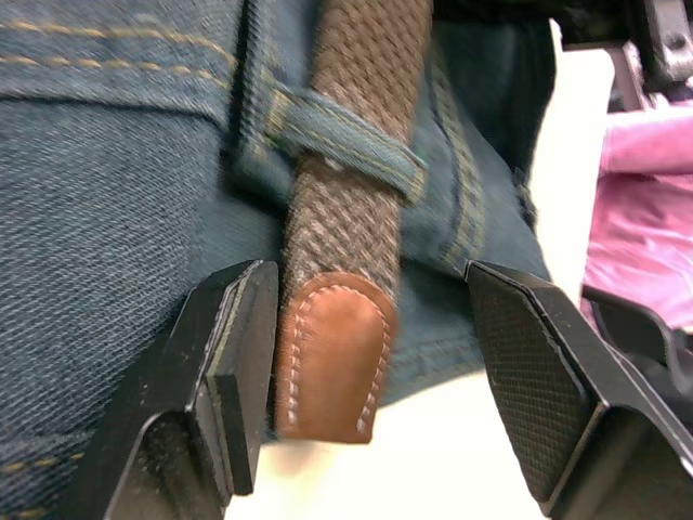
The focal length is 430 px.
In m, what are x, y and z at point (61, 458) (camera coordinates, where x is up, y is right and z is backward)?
(-0.030, -0.043, -0.063)

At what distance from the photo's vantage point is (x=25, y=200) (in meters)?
0.07

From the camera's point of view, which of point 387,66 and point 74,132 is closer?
point 74,132

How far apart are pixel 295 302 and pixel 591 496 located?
0.06 metres

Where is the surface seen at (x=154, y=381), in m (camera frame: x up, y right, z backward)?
(-0.017, -0.026, -0.057)

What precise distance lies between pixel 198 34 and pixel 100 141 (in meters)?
0.03

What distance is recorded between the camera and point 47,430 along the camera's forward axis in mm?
63

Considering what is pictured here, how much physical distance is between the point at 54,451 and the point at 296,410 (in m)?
0.05

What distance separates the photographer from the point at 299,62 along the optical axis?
0.337ft

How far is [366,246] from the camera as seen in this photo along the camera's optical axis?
104mm

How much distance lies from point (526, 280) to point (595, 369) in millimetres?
24

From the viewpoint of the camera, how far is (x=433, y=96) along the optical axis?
15.8 centimetres

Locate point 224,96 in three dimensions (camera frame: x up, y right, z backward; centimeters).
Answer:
(3.3, -2.5, -8.8)

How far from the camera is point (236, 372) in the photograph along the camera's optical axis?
0.06m

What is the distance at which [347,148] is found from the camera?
0.10 metres

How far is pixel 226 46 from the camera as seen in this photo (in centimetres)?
8.8

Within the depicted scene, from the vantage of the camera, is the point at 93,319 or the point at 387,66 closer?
the point at 93,319

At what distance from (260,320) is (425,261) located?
7.6 cm

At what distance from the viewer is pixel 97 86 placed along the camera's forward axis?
0.242 feet

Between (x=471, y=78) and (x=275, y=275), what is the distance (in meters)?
0.14

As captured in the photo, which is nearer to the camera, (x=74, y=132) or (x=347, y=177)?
(x=74, y=132)
